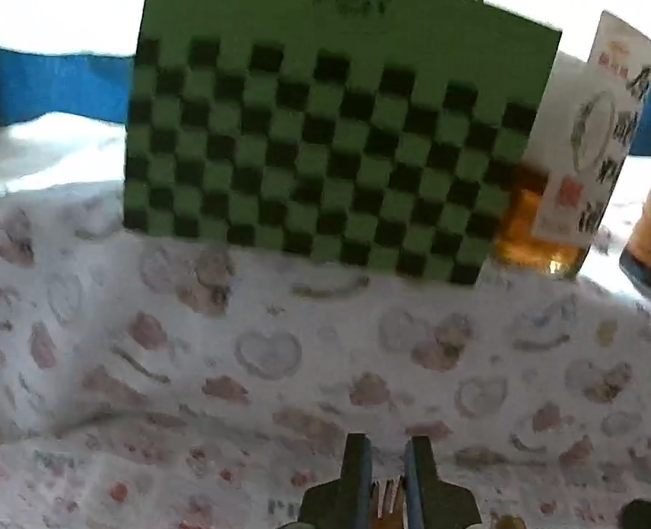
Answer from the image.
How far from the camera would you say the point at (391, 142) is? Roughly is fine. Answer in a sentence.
Judging by eye, the point at (391, 142) is 181 mm from the camera.
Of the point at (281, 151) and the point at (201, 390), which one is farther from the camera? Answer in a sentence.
Between the point at (281, 151) and the point at (201, 390), the one that lies farther from the camera is the point at (201, 390).
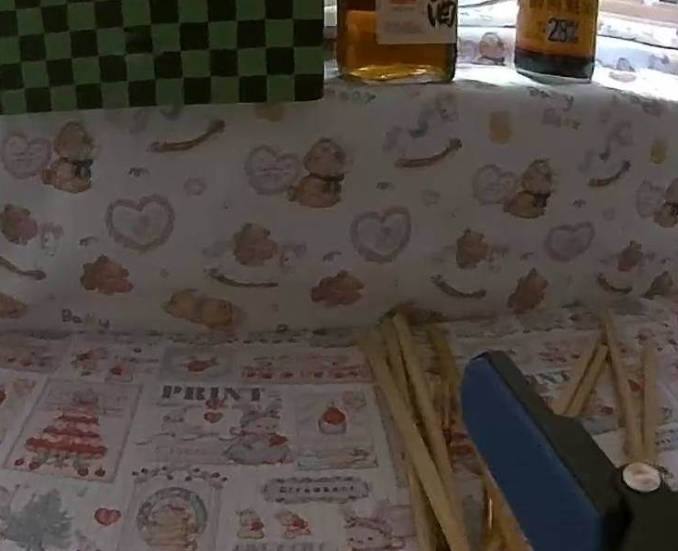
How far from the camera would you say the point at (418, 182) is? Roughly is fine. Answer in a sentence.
Judging by eye, the point at (418, 182) is 318 mm from the camera.
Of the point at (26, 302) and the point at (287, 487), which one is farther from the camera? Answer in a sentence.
Between the point at (26, 302) and the point at (287, 487), the one that lies farther from the camera is the point at (26, 302).
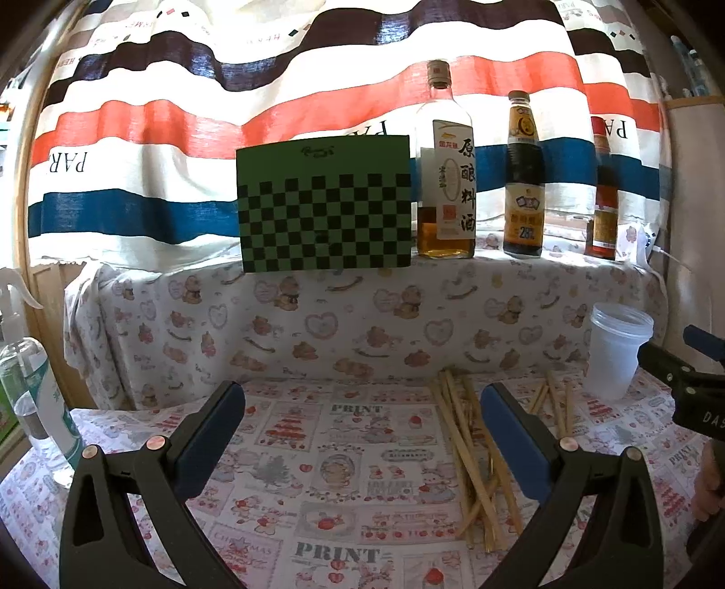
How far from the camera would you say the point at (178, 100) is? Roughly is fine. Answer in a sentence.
Judging by eye, the point at (178, 100) is 236 mm from the camera.
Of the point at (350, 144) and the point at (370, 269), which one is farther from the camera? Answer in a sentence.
Between the point at (350, 144) and the point at (370, 269), the one that lies farther from the camera is the point at (370, 269).
